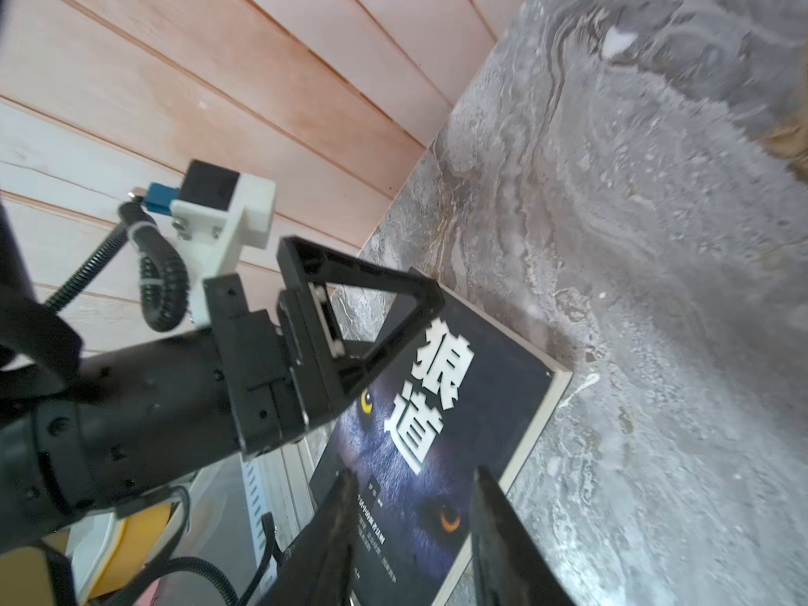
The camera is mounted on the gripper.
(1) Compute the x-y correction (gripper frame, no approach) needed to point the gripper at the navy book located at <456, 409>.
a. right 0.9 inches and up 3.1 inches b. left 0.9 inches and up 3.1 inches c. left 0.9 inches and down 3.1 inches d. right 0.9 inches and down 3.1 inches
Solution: d. right 0.9 inches and down 3.1 inches
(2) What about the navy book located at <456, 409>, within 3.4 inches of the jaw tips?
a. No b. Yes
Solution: a. No
